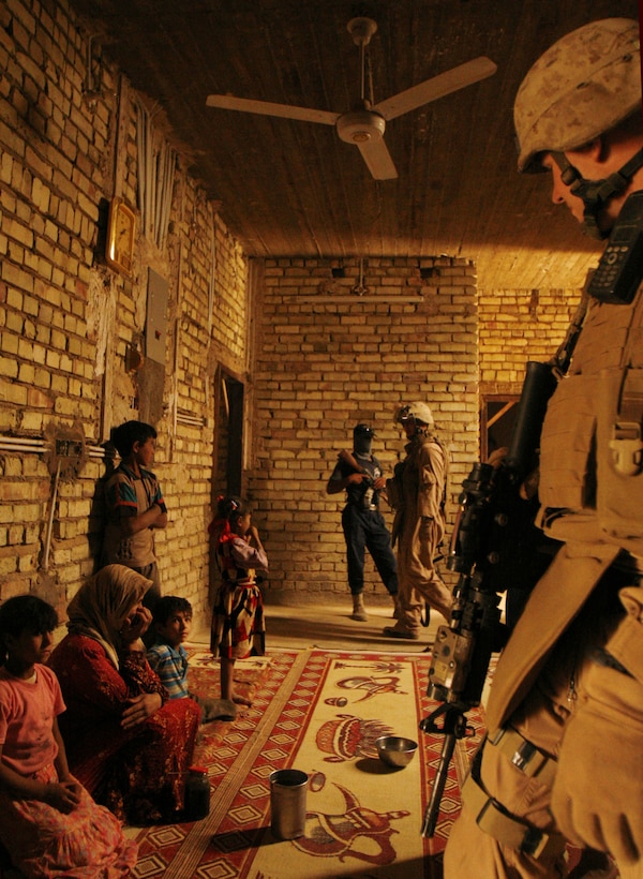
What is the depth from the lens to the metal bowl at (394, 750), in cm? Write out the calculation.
Edge pixels: (375, 746), (417, 746)
Actual size parallel to the image plane: about 19.7 cm
Size in the image = 417 - 375 = 42 px
Focal length: about 670 px
Distance from the camera = focal length * actual size / size in the image = 670 * 19.7 / 42 = 314.3 cm
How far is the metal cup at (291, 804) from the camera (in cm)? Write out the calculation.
Edge pixels: (289, 768), (289, 841)
Actual size parallel to the image plane: about 26.4 cm
Size in the image = 841 - 768 = 73 px
Distance from the camera = focal length * actual size / size in the image = 670 * 26.4 / 73 = 242.3 cm
